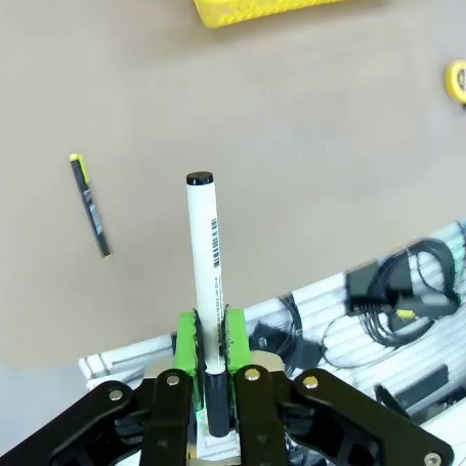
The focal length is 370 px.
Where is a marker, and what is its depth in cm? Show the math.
Pixel: (76, 159)
Edge pixels: (74, 154), (108, 256)
Size in the image = √((108 − 74)² + (256 − 154)²) = 108 px
Real size ≈ 13.2 cm
Distance from the camera = focal length × real size / size in the image = 370 × 13.2 / 108 = 45.2 cm
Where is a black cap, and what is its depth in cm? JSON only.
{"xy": [205, 179], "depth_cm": 11.9}
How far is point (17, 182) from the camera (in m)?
0.436
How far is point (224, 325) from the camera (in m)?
0.136
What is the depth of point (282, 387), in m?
0.101
